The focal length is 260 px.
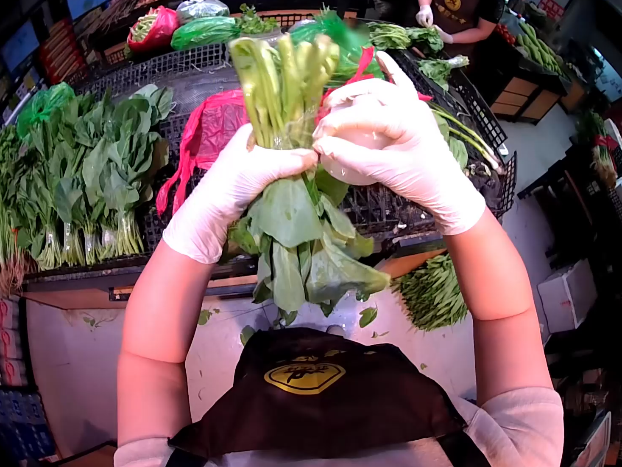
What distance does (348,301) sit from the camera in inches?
51.71

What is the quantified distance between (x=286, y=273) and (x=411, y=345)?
131.3 cm

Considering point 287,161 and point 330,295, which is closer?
point 287,161

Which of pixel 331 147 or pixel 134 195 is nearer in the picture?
pixel 331 147

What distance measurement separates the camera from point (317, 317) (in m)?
1.279

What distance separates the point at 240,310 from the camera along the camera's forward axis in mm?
1256

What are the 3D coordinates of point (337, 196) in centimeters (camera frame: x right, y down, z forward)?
(3.5, -4.9, 33.7)

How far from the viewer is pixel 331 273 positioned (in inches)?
11.04

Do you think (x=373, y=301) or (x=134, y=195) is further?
(x=373, y=301)

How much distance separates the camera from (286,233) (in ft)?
0.686

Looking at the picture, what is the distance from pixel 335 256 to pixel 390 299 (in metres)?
1.203

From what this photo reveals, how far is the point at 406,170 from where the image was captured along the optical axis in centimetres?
17.4

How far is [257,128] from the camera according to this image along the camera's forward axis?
0.647 ft

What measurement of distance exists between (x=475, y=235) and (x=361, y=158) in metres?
0.124

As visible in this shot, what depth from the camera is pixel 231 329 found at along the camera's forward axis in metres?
1.203

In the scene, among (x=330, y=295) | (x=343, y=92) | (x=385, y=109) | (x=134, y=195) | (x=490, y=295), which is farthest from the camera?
(x=134, y=195)

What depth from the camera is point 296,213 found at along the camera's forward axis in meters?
0.221

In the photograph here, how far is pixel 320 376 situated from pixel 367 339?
3.659 ft

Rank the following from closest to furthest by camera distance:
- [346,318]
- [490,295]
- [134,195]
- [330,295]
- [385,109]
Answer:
[385,109]
[490,295]
[330,295]
[134,195]
[346,318]

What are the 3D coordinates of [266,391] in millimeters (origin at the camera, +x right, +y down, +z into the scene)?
(-47, 152, 217)

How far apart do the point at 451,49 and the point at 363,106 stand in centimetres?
152.9

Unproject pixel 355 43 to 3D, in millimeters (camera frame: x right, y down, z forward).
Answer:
(103, -503, 551)

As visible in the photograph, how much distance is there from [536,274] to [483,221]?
2.056 metres
